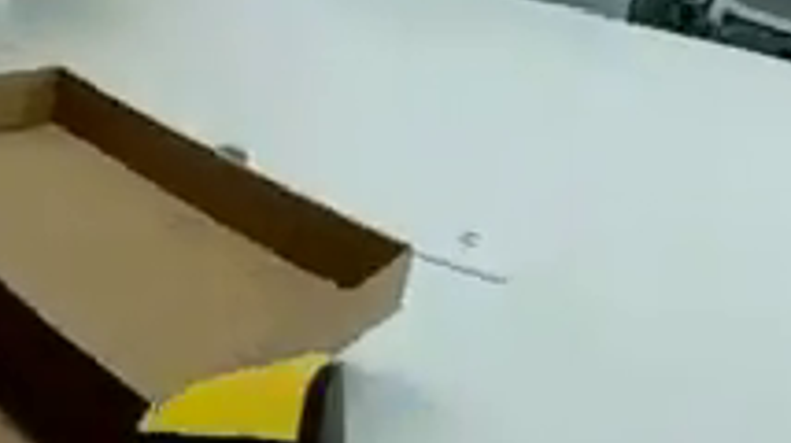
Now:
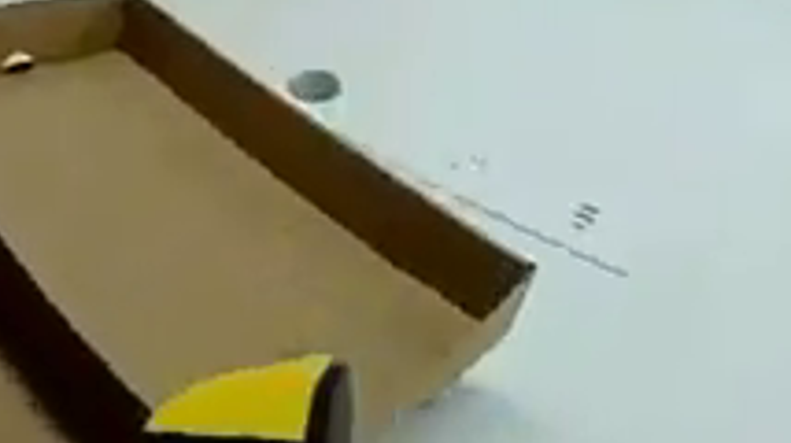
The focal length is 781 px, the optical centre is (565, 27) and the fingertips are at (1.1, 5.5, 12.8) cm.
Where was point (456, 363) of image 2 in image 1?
[346, 334]
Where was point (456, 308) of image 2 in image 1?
[340, 287]
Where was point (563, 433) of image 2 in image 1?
[469, 410]
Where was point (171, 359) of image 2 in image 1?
[144, 359]
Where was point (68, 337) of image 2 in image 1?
[53, 339]
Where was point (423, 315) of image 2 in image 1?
[320, 301]
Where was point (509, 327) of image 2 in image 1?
[397, 306]
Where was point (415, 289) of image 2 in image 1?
[312, 281]
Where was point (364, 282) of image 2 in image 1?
[278, 286]
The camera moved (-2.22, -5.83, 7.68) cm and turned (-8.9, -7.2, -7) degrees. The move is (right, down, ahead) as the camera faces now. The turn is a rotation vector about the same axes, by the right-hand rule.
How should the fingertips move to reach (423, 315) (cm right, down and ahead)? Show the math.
In image 1: (320, 301)
Lens distortion: large, but it mostly cancels out here
Corrected for the turn = (320, 301) rotated by (8.9, 7.2, 7) degrees = (409, 141)
Parallax in y = 141 − 315 = -174 px
Pixels from centre = 141 − 27 = 114 px
Depth = (focal length × move down − pixels from centre × move ahead) / parallax = (781 × (-5.83) − 114 × 7.68) / (-174) = (-4553.23 − 875.52) / (-174) = -5428.75 / (-174) = 31.2 cm
Right of the camera ≈ -6.0 cm
Down from the camera ≈ 12.3 cm
Offset = (right, down, depth) − fingertips = (-6.0, 12.3, 31.2) − (1.1, 5.5, 12.8) = (-7.1, 6.8, 18.4) cm
Is that point where the fingertips would close? no
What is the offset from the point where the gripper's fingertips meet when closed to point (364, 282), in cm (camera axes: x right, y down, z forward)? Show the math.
In image 1: (278, 286)
Lens distortion: large, but it mostly cancels out here
Corrected for the turn = (278, 286) rotated by (8.9, 7.2, 7) degrees = (373, 122)
Parallax in y = 122 − 282 = -160 px
Pixels from centre = 122 − 27 = 95 px
Depth = (focal length × move down − pixels from centre × move ahead) / parallax = (781 × (-5.83) − 95 × 7.68) / (-160) = (-4553.23 − 729.6) / (-160) = -5282.83 / (-160) = 33.0 cm
Right of the camera ≈ -9.1 cm
Down from the camera ≈ 11.5 cm
Offset = (right, down, depth) − fingertips = (-9.1, 11.5, 33.0) − (1.1, 5.5, 12.8) = (-10.2, 6.0, 20.2) cm
Is that point where the fingertips would close? no
